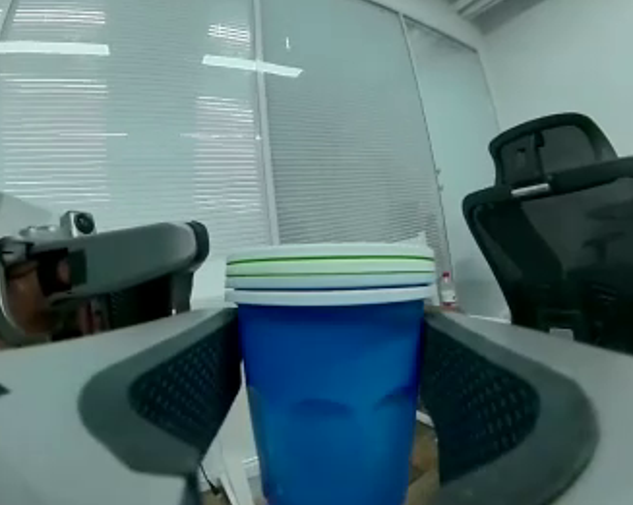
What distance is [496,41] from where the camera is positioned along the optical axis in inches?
78.87

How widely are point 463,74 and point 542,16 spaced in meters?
1.041

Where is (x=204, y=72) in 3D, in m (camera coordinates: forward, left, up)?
(0.985, 0.472, 0.700)

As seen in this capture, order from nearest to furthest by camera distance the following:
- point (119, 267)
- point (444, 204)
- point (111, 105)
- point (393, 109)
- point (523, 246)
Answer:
1. point (119, 267)
2. point (523, 246)
3. point (111, 105)
4. point (393, 109)
5. point (444, 204)

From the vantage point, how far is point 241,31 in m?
1.038

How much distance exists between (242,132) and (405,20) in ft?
5.115

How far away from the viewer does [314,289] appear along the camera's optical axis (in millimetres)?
78

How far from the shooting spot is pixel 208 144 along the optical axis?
102.5 centimetres

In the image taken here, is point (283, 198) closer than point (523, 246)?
No

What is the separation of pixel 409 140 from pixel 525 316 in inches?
45.82

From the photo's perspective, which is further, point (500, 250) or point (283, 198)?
point (283, 198)

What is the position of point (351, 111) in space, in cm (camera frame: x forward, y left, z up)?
(133.1, -17.4, 70.2)

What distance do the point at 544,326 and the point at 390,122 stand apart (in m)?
1.255

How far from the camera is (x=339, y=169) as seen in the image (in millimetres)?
1306

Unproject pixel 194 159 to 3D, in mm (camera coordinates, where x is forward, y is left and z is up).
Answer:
(1005, 461, 327)

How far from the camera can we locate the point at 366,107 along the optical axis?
4.537 ft

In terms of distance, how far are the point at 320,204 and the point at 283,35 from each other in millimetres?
841

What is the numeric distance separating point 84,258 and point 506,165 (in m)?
0.841

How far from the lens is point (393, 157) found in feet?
4.840

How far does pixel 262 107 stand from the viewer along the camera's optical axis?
110.2 centimetres

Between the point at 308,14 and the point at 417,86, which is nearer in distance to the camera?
the point at 308,14

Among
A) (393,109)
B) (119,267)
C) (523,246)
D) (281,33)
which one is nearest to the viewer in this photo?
(119,267)

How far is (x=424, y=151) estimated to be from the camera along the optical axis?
63.34 inches
